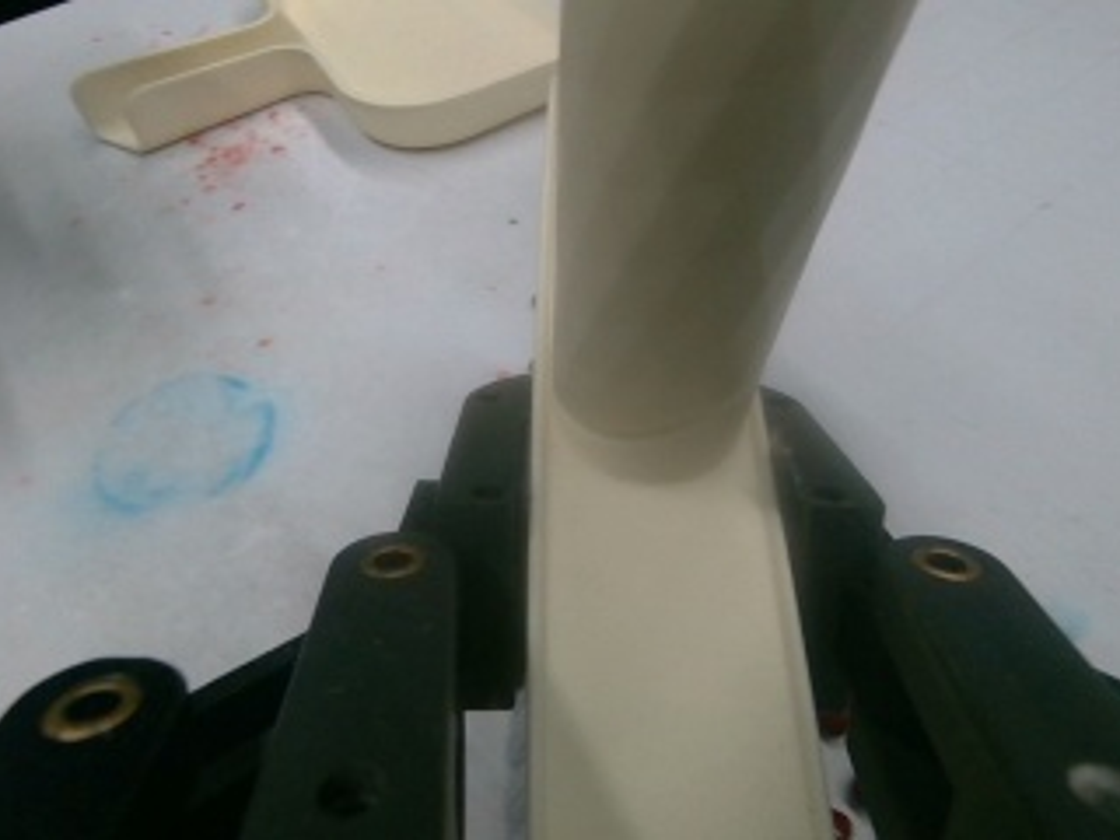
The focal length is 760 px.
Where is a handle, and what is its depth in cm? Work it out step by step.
Position in the image: (155, 96)
Opposite edges: (89, 121), (305, 49)
Size in the image = sqrt((305 - 89)^2 + (121 - 49)^2) = 228 px
Physical size: about 8.6 cm
Distance from the camera = focal length * physical size / size in the image = 760 * 8.6 / 228 = 28.7 cm
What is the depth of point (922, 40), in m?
0.288
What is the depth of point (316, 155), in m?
0.274
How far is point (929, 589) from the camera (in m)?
0.067
